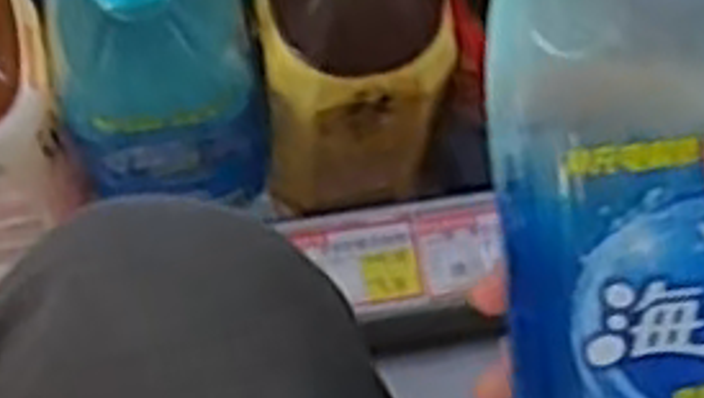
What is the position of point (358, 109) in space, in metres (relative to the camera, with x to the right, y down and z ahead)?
(0.002, -0.035, 0.560)

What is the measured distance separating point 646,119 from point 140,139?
27.4 cm

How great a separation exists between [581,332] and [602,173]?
0.035 metres

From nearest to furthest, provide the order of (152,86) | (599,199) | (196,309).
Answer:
1. (599,199)
2. (196,309)
3. (152,86)

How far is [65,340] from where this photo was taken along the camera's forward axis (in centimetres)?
35.8

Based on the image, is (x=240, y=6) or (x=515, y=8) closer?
(x=515, y=8)

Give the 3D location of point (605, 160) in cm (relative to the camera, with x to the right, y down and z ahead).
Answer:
(5.4, -0.8, 30.6)

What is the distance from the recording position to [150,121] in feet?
1.766

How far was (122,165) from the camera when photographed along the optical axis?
0.565 m

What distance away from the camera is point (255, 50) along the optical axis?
1.824ft

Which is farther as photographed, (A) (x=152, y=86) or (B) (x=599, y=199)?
(A) (x=152, y=86)

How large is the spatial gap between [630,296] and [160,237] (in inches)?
4.90

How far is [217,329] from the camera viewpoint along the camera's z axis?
1.147 feet

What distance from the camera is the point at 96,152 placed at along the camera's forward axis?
559mm

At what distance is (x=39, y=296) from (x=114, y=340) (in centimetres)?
3.0

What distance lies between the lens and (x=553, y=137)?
0.320 m

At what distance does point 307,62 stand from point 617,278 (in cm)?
25.0

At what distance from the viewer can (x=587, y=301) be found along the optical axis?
30.9cm

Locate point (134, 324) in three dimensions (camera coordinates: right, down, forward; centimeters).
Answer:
(-5.4, 3.1, 35.3)

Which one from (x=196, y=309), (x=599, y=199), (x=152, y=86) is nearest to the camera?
(x=599, y=199)

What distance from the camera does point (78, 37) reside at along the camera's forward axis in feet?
1.732

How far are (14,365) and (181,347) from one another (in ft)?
0.159
